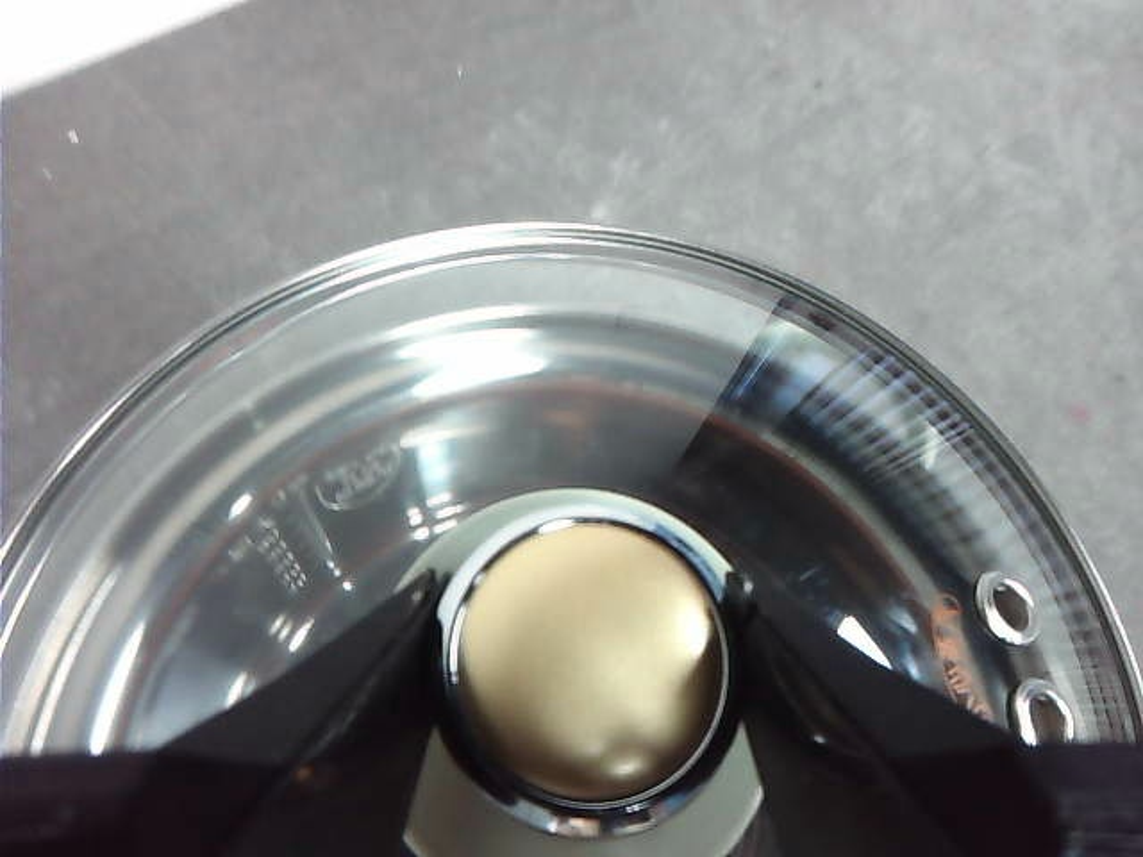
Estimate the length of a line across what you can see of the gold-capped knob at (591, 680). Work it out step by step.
Real size ≈ 3.5 cm
Edges: (591, 524), (591, 800)
Apparent size = 800 − 524 = 276 px
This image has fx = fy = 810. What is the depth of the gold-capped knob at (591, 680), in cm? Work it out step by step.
Depth = focal length × real size / apparent size = 810 × 3.5 / 276 = 10.3 cm
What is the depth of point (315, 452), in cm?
18.5
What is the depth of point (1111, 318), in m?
0.437
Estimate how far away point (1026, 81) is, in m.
0.533
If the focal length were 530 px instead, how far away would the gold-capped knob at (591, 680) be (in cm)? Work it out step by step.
Depth = focal length × real size / apparent size = 530 × 3.5 / 276 = 6.7 cm
